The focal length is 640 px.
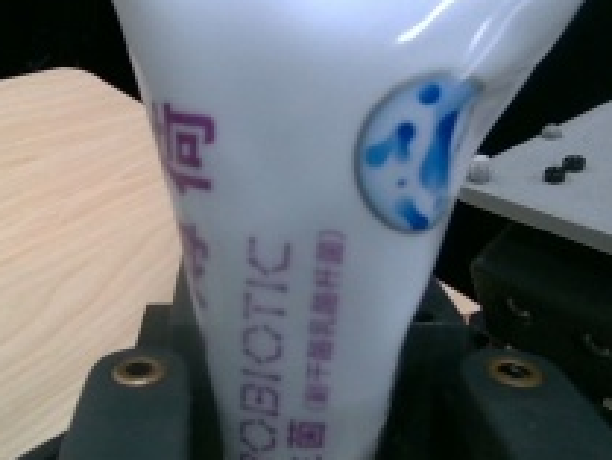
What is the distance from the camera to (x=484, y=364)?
0.254 feet

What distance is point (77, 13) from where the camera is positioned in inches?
49.79

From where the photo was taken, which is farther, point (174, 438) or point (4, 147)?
point (4, 147)

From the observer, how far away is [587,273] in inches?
5.59

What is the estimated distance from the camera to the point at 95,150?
0.490 meters

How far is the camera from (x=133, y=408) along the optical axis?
0.065 m

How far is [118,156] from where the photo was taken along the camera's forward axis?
1.622 ft

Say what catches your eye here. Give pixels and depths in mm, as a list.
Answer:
- toothpaste tube (300, 244): 62 mm

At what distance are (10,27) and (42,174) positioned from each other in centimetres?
101.8

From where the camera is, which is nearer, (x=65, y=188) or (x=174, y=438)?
(x=174, y=438)

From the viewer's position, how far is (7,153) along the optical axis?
448mm

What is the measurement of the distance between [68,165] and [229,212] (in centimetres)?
43.7

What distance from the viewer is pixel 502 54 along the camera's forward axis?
57 millimetres

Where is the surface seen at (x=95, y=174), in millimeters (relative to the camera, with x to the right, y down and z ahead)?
(-159, -42, 463)

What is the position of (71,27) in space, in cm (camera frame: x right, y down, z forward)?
(-49.2, -42.4, 128.4)

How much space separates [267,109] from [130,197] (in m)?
0.419
